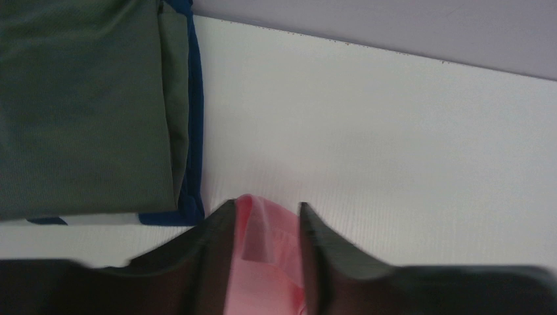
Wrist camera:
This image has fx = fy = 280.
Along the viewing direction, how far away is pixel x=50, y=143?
Looking through the camera, pixel x=50, y=143 is about 19.7cm away.
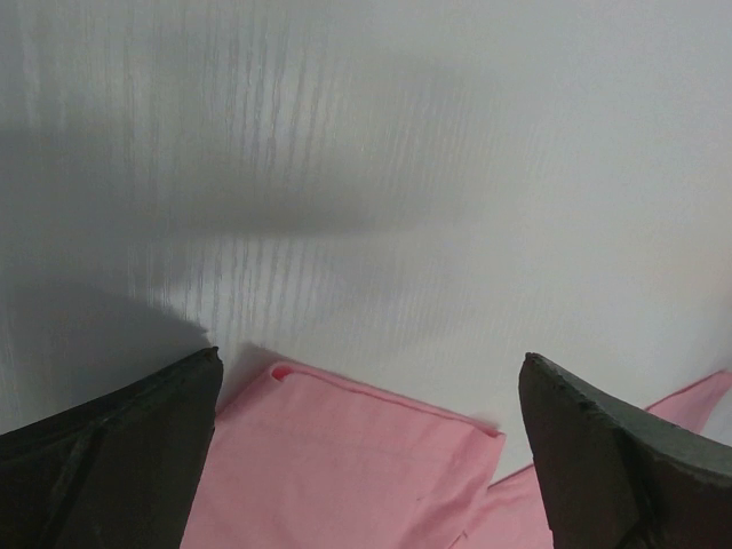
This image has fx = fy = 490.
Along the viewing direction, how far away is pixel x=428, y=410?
Looking through the camera, pixel x=428, y=410 is about 21.6cm away.
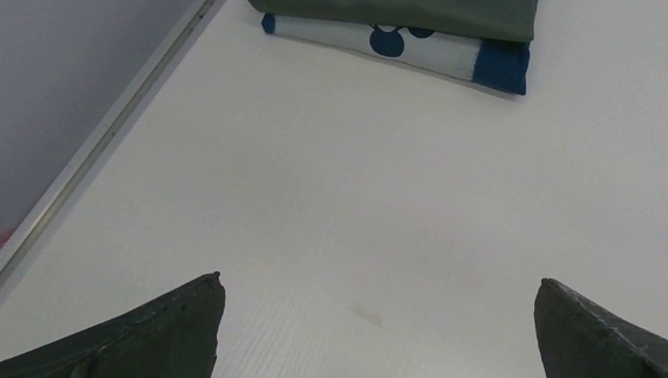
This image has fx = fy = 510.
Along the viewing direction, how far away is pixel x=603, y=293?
Looking through the camera, pixel x=603, y=293 is about 35.5cm away.
